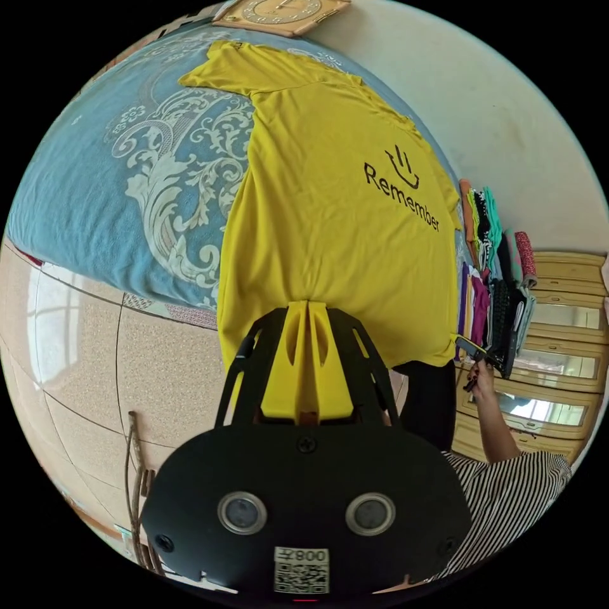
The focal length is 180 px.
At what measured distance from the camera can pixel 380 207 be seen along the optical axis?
13.27 inches

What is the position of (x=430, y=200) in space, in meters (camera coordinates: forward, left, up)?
(0.493, -0.453, 0.403)

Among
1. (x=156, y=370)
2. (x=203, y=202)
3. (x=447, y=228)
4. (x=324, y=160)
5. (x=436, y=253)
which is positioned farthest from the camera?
(x=156, y=370)

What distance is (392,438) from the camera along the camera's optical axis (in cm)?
4.7

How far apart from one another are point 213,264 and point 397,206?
434 millimetres

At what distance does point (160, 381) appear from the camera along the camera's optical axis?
2.265 ft

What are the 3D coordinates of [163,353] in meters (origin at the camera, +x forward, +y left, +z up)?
(0.700, 0.723, -0.218)

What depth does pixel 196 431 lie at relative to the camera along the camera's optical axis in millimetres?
786

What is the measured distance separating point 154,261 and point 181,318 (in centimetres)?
74.0

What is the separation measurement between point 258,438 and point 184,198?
249mm

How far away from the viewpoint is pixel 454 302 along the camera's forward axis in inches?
23.63

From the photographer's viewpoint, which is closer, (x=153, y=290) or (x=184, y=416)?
(x=153, y=290)

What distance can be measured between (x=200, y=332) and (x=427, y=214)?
1.08 meters

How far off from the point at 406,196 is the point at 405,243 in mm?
166

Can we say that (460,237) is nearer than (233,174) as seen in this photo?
No

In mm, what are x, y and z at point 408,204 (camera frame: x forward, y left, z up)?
(402, -280, 292)

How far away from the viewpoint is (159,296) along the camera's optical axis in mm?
207

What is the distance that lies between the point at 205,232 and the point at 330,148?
11.43 inches

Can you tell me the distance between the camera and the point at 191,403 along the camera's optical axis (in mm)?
779

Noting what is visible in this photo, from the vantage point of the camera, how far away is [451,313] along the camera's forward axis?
58.7cm

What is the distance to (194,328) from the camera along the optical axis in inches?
30.55

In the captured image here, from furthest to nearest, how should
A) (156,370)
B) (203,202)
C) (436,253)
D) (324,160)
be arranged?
(156,370) → (436,253) → (324,160) → (203,202)

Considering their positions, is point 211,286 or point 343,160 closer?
point 211,286
